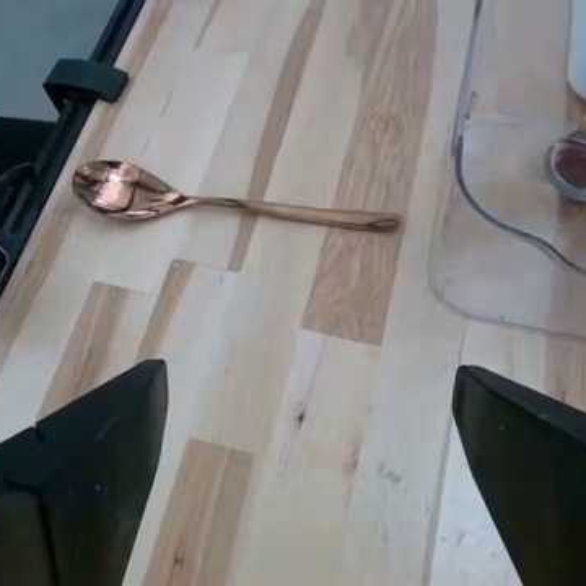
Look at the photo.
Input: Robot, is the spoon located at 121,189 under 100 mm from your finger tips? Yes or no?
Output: No.
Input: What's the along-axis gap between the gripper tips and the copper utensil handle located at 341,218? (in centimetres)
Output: 23.1 cm.
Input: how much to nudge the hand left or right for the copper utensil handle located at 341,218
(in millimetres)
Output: Right by 36 mm.
